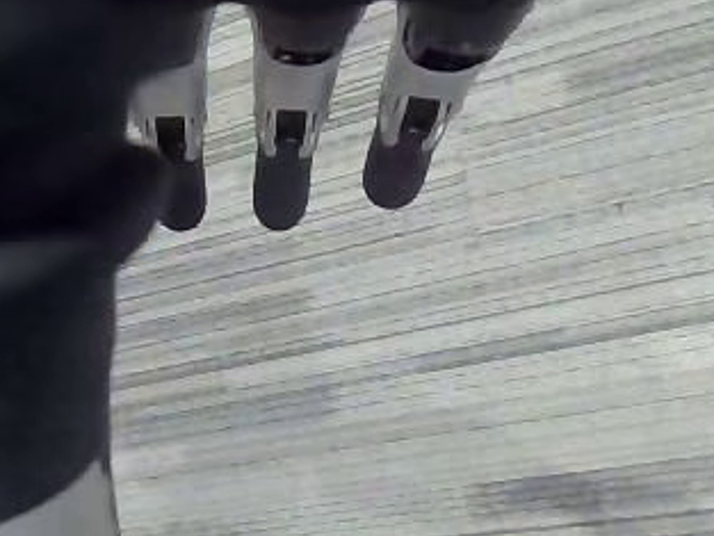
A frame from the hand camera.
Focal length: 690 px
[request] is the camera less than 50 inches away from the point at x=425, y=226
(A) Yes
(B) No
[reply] (A)
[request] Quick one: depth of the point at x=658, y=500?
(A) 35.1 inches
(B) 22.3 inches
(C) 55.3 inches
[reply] (B)
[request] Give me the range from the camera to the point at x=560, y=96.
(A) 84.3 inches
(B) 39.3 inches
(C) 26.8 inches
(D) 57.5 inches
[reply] (C)
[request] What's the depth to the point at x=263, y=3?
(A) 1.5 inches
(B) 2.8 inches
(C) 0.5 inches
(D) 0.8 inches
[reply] (B)
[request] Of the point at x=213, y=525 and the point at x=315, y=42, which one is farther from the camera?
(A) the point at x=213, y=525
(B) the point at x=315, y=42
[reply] (A)
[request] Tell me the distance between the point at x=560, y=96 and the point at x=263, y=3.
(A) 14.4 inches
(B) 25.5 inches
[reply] (B)
